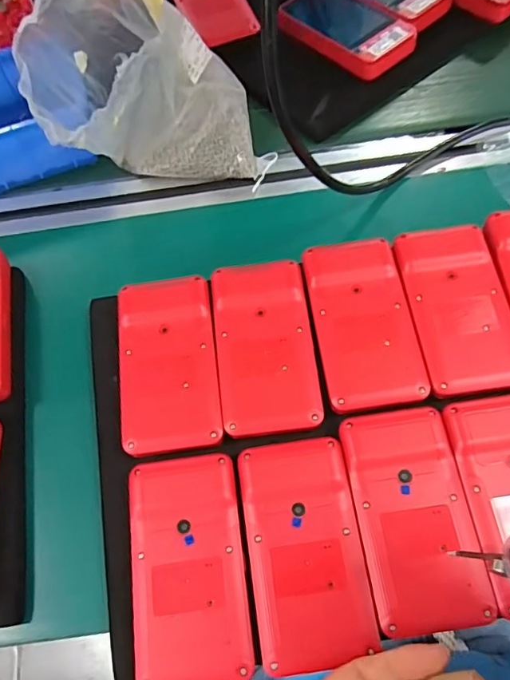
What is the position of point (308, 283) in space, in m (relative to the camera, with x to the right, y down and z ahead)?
(0.036, -0.037, 0.330)

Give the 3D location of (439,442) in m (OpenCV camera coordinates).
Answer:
(0.108, 0.061, 0.274)

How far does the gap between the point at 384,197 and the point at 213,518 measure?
0.283m

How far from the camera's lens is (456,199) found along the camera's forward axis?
0.395 m

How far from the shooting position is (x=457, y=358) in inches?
11.83

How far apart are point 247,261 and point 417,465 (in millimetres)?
204

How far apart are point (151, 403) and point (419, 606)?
19.1 centimetres

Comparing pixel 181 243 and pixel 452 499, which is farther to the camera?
pixel 181 243

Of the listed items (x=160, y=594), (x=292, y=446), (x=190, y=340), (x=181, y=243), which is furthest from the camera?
(x=181, y=243)

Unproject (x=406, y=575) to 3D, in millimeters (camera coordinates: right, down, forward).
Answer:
(81, 126, 243)

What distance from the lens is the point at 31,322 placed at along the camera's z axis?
0.363m

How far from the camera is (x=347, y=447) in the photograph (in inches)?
10.92

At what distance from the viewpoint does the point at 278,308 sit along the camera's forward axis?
12.67 inches

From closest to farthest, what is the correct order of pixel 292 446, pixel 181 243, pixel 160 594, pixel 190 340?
pixel 160 594 → pixel 292 446 → pixel 190 340 → pixel 181 243

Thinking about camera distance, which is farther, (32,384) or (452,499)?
(32,384)

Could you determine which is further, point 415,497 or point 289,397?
point 289,397

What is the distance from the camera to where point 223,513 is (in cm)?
26.4

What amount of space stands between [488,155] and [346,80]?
139 mm

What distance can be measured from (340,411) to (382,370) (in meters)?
0.037

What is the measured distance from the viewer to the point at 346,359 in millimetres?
305

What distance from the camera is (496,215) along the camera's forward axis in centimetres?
34.6

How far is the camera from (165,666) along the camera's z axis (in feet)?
0.760

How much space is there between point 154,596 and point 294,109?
39.6cm
